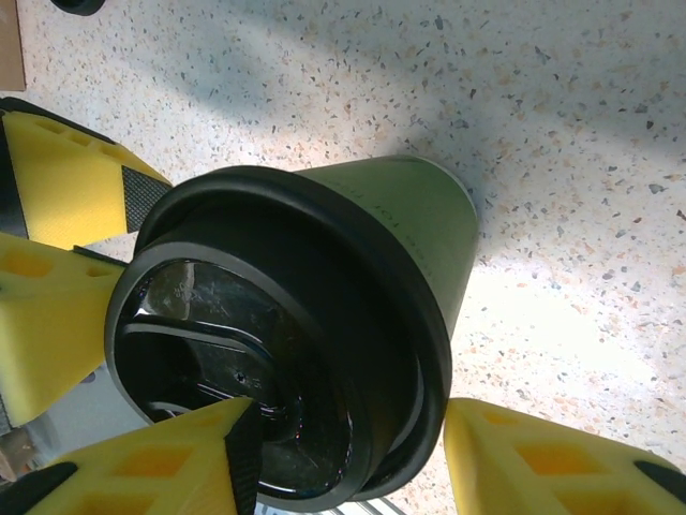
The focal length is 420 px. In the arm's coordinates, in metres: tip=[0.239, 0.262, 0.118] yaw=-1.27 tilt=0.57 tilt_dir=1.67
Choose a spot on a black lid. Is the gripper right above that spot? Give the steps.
Black lid: pixel (268, 343)
Going straight down, the gripper lands at: (350, 417)
Offset right in the image ≈ -0.011 m
Offset up in the image ≈ 0.021 m
Image right, in the arm's axes = (cos(yaw), sin(yaw)) = (cos(-1.27), sin(-1.27)) = (0.296, -0.955)
Image up, in the arm's axes = (-sin(yaw), cos(yaw)) = (0.955, 0.296)
Move = offset right * image right + offset up * image up = -0.011 * (0.296, -0.955) + 0.021 * (0.955, 0.296) = (0.017, 0.017) m
Goal = tip + move = (0.239, 0.262) + (0.017, 0.017) = (0.256, 0.279) m
Distance to move = sqrt(0.017^2 + 0.017^2) = 0.024 m
Lined up (within 0.02 m)? 0.024 >= 0.02, so no
